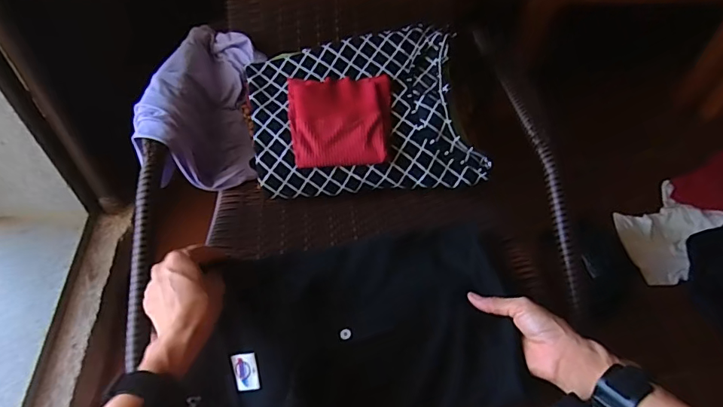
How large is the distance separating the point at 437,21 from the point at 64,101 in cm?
70.8

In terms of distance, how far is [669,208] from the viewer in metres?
1.164

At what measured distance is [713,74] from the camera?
1.585 metres

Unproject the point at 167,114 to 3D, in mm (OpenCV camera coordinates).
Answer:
(-280, -129, 664)

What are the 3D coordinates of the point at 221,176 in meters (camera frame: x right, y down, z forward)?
(-0.216, -0.041, 0.712)

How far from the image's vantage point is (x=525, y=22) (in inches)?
47.27

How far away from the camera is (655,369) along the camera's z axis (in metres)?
0.989

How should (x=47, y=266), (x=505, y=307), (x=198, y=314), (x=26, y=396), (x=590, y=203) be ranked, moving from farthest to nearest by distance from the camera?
(x=590, y=203), (x=47, y=266), (x=26, y=396), (x=505, y=307), (x=198, y=314)

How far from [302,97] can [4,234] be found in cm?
73.2

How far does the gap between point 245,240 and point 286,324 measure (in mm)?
160

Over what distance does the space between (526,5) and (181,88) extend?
2.982 feet

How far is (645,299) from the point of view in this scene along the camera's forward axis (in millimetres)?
1014

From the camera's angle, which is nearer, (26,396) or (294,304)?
(294,304)

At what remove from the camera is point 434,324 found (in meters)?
0.513

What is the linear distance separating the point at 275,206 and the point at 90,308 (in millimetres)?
469

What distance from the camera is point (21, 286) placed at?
864 millimetres

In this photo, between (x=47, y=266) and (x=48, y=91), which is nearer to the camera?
(x=48, y=91)

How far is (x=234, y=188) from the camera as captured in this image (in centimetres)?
71.5

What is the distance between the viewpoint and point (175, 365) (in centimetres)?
37.5

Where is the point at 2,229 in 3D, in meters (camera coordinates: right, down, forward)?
(-0.741, 0.054, 0.951)

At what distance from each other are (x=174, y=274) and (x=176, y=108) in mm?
334

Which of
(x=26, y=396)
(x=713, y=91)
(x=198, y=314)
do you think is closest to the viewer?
(x=198, y=314)

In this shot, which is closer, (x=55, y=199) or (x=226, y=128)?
(x=226, y=128)
